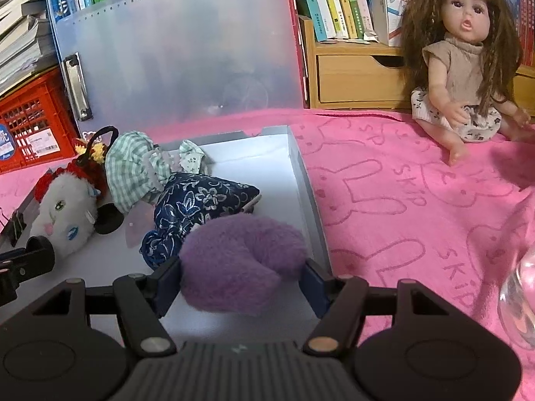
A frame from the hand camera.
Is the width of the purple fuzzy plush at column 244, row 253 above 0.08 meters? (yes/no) No
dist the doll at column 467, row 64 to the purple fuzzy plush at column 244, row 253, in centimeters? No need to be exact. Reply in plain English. distance from the doll at column 467, row 64 to the purple fuzzy plush at column 244, row 253 is roughly 34 centimeters
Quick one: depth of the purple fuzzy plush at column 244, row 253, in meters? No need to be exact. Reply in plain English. Measured from the camera, the purple fuzzy plush at column 244, row 253 is 0.13 meters away.
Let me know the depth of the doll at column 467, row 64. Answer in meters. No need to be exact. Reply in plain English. From where the picture was taken, the doll at column 467, row 64 is about 0.24 meters away.
